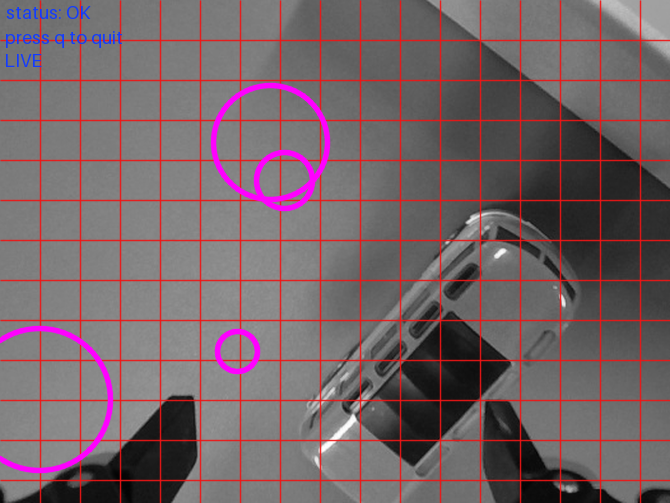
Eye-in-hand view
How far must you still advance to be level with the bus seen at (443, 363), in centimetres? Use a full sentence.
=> Looking down the gripper's axis, the fingertips are behind the bus seen at (443, 363) by 0.6 cm.
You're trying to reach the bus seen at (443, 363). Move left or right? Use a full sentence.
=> To grasp the bus seen at (443, 363), the jaws have to slide right.
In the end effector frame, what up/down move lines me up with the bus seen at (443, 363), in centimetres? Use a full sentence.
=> Relative to where the jaws point in the wrist view, the bus seen at (443, 363) is 1.4 cm up.
